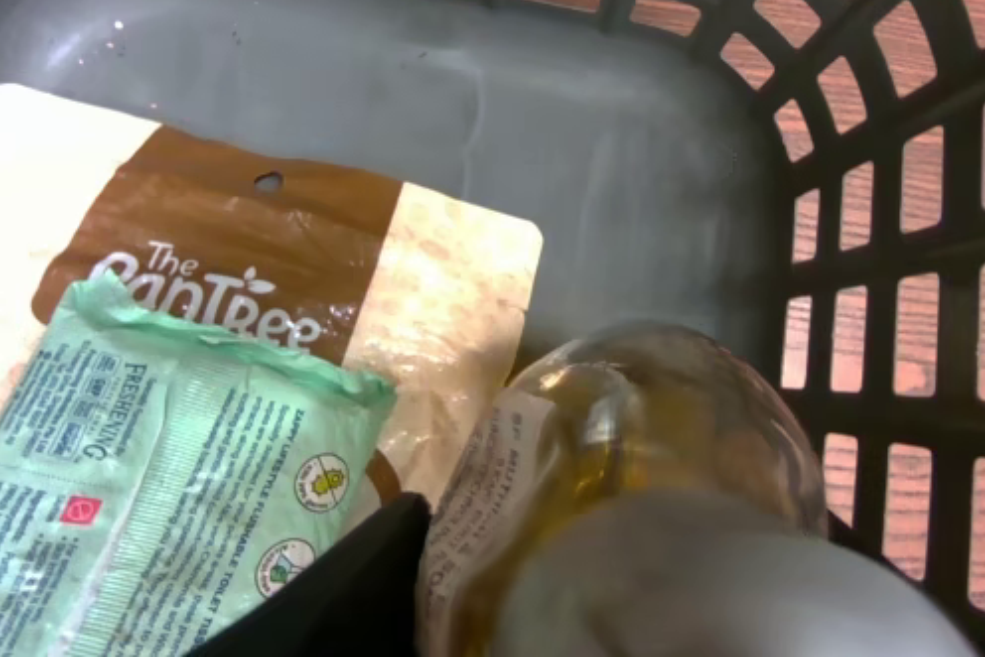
- The teal packet is on the left or the right of the end effector? Tell me briefly.
- The answer is left.
- How far ahead of your fingertips is the teal packet, counting only the way the gripper faces? Report lengths in millimeters. Tell me briefly.
- Around 31 mm forward.
